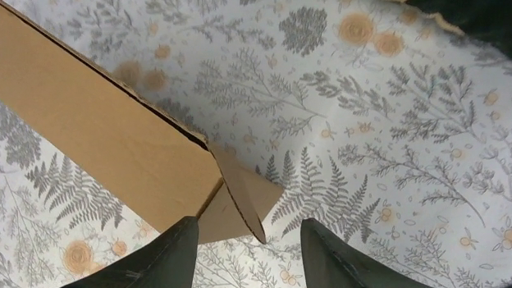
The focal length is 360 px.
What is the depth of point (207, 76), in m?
0.435
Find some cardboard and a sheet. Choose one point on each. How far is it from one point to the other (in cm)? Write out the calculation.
Cardboard: pixel (153, 161), depth ~ 22.6 cm
Sheet: pixel (373, 109), depth ~ 38.7 cm
Difference in the image plane ~ 20.7 cm
Depth difference = 38.7 - 22.6 = 16.1 cm
Total distance = sqrt(difference in the image plane**2 + depth difference**2) = sqrt(20.7**2 + 16.1**2) = 26.2 cm
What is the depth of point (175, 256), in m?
0.107
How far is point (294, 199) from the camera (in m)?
0.390
